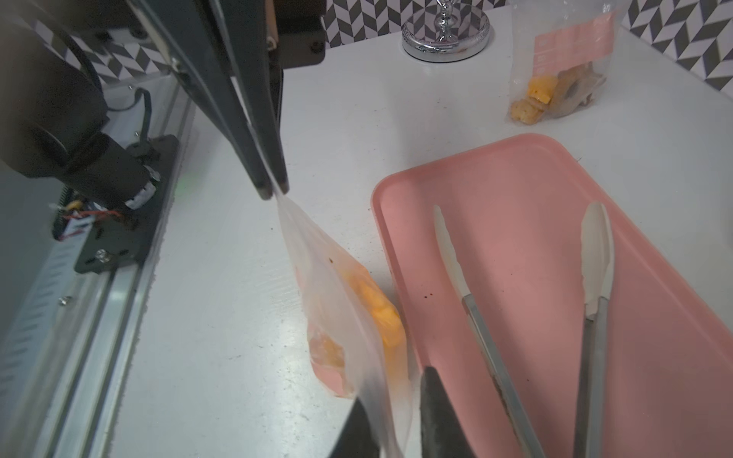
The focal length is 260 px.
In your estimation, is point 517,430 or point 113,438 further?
point 113,438

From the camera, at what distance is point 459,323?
0.748 feet

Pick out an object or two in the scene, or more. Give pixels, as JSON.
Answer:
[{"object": "yellow-orange cookies", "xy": [376, 312]}]

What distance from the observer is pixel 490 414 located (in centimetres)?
19.0

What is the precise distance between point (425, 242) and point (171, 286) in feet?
0.948

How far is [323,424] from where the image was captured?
201mm

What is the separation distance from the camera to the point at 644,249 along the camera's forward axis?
241 mm

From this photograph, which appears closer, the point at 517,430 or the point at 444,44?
the point at 517,430

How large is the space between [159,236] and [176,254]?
0.044 meters

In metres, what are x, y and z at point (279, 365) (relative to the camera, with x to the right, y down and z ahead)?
(-0.090, 0.108, 0.230)

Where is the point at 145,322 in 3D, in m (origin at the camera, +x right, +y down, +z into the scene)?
(-0.247, 0.084, 0.269)

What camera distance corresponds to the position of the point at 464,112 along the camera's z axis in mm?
405

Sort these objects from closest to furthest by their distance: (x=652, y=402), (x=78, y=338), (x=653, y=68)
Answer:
(x=652, y=402)
(x=78, y=338)
(x=653, y=68)

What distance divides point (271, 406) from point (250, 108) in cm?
21.7

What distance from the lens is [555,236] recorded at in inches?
10.42

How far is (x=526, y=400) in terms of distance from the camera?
192mm

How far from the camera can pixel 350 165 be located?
364 millimetres

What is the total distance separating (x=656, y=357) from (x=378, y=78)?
0.511 metres
